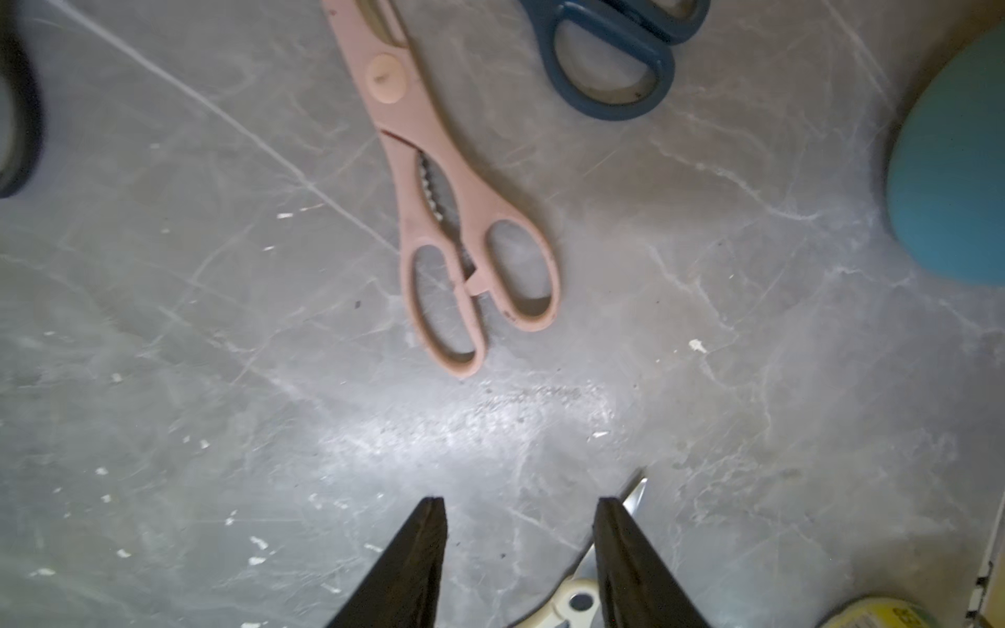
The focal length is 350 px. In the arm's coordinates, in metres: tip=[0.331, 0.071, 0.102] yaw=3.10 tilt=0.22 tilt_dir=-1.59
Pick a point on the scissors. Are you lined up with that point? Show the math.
Scissors: at (378, 57)
Going straight down, the gripper lands at: (513, 369)
Gap right in the image ≈ -0.058 m
Gap up in the image ≈ 0.135 m
Image right, in the arm's axes = (cos(yaw), sin(yaw)) = (cos(3.10), sin(3.10)) = (-0.999, 0.042)
Image up, in the arm's axes = (-sin(yaw), cos(yaw)) = (-0.042, -0.999)
Move = gap right × image right + gap up × image up = -0.058 × (-0.999, 0.042) + 0.135 × (-0.042, -0.999) = (0.052, -0.137) m
Target = tip + move = (0.331, 0.071) + (0.052, -0.137) = (0.383, -0.066) m
Length of the move = √(0.052² + (-0.137)²) = 0.147 m
Lined up (within 0.02 m)? 0.147 ≥ 0.02, so no
